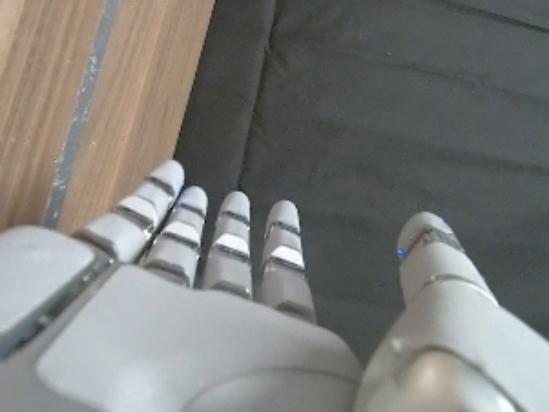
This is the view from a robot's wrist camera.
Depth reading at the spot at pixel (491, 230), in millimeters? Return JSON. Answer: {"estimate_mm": 535}
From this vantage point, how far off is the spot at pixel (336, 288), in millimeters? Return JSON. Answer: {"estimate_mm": 516}
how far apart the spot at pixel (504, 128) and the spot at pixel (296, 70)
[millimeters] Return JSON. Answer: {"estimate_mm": 282}
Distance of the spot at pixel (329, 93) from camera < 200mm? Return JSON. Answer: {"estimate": false}
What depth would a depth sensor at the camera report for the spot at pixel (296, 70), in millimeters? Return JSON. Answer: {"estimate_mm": 512}
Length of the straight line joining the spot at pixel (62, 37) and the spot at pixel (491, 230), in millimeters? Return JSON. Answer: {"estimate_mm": 525}
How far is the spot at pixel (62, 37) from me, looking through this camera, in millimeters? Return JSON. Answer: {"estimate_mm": 192}
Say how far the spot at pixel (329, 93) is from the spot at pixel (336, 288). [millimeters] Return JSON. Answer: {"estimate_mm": 229}
